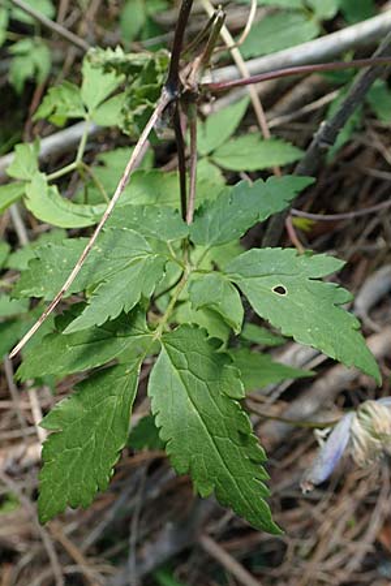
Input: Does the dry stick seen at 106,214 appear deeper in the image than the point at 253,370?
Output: No
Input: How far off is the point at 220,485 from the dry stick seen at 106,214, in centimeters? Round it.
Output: My estimate is 7 centimeters.
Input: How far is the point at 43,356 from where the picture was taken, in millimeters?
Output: About 230 millimeters.
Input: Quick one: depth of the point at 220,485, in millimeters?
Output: It's 215 millimeters away.
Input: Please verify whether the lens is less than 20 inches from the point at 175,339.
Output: Yes
